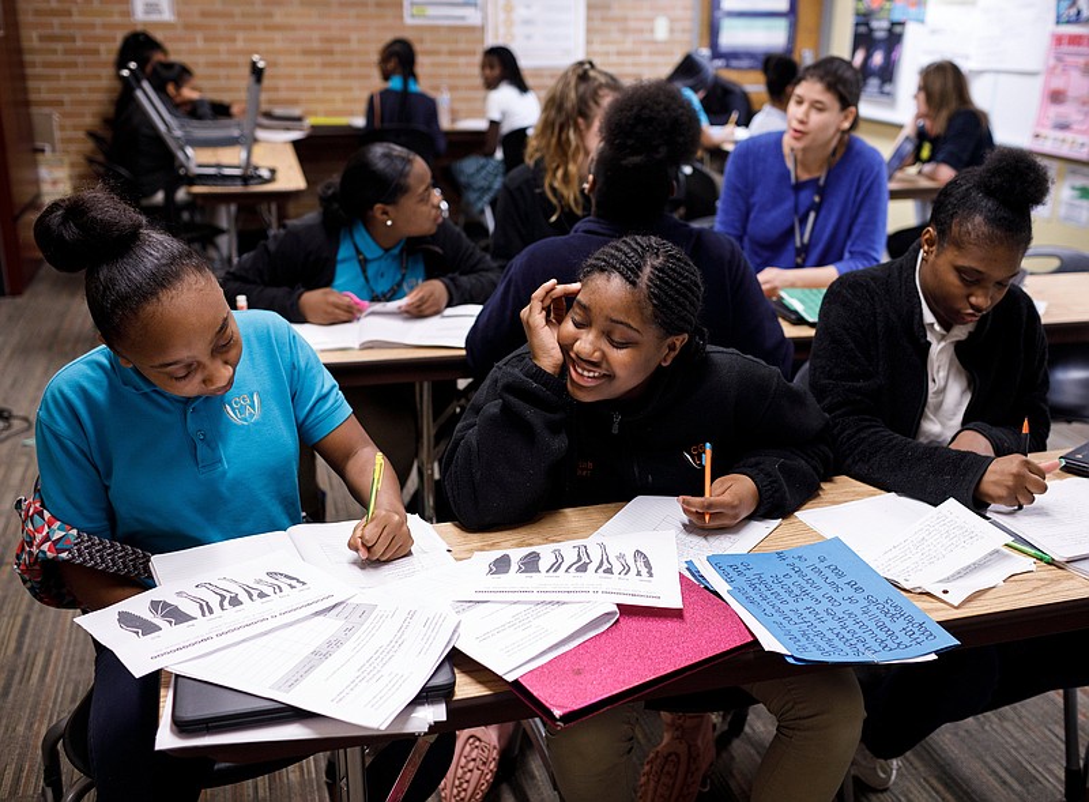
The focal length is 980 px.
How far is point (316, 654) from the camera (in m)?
1.104
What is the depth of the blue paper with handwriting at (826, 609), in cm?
127.7
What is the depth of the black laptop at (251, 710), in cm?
103.0
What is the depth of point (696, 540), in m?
1.493
